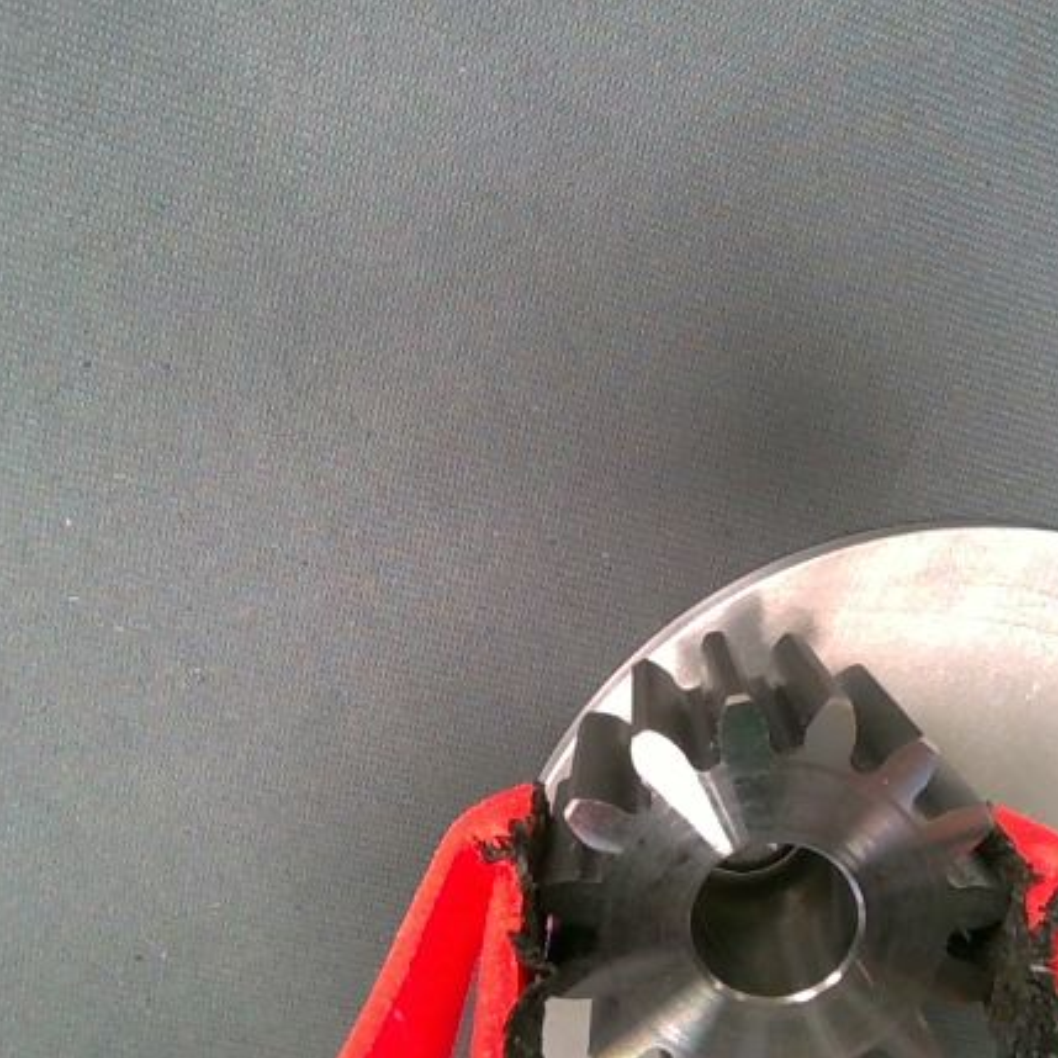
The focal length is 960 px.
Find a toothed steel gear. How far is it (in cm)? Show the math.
Pixel: (763, 881)
Opposite edges: (558, 841), (989, 922)
Apparent size = sqrt((989 - 558)**2 + (922 - 841)**2) = 439 px
Physical size ~ 3.9 cm
Distance = focal length * physical size / apparent size = 960 * 3.9 / 439 = 8.5 cm
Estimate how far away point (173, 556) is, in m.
0.126
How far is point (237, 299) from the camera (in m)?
0.122
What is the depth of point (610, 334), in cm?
12.7
